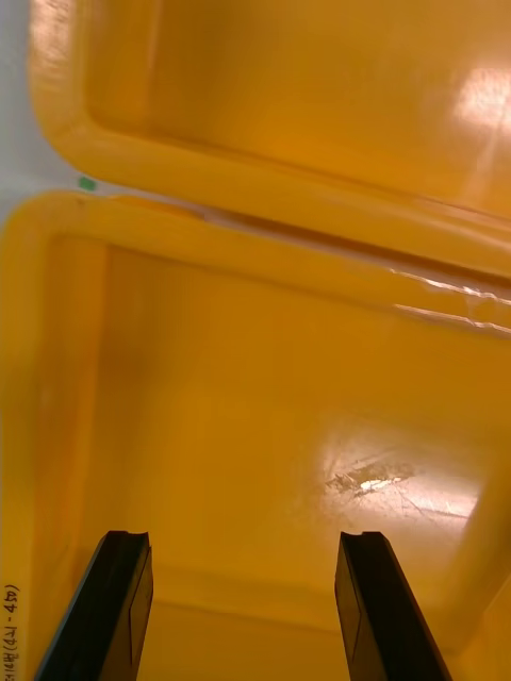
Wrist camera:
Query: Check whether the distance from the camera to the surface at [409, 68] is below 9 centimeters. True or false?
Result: False
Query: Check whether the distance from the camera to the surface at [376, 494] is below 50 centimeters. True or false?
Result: True
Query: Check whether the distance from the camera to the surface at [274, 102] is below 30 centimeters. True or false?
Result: True
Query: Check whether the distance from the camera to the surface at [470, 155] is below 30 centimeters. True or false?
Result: True
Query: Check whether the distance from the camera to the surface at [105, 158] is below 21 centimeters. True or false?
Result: True
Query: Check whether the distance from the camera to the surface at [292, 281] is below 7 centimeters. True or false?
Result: False
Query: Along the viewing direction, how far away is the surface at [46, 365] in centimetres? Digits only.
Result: 16.5
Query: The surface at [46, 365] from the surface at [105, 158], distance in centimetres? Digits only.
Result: 8.4
